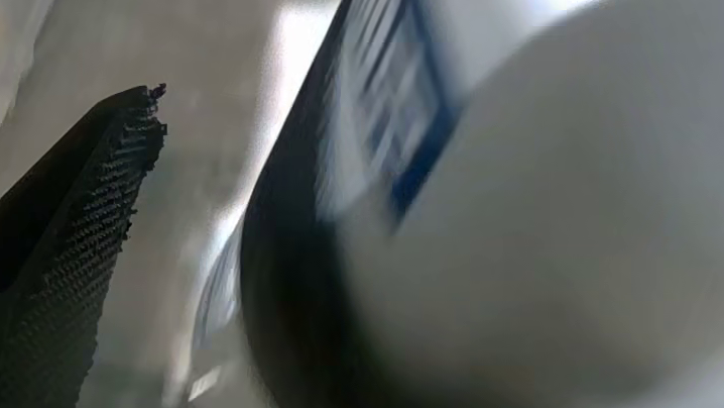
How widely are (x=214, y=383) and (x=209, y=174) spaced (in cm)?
8.8

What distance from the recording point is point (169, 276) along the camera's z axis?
26.4 cm

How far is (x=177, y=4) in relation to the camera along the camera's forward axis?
0.304 m

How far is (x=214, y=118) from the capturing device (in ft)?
0.959

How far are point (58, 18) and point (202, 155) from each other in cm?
9.2

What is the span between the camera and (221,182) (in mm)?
284

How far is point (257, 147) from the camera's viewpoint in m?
0.302

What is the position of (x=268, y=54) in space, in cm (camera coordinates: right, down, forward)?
(-4.6, -7.4, 31.0)

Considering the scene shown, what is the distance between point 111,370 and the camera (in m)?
0.241

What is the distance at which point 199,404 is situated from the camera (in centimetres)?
24.6

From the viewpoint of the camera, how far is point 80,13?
28.8 centimetres

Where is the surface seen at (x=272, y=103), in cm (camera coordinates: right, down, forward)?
(-4.3, -4.9, 30.5)

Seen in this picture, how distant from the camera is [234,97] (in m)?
0.298

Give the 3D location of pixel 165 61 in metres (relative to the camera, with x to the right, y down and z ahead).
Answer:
(-0.092, -0.067, 0.294)
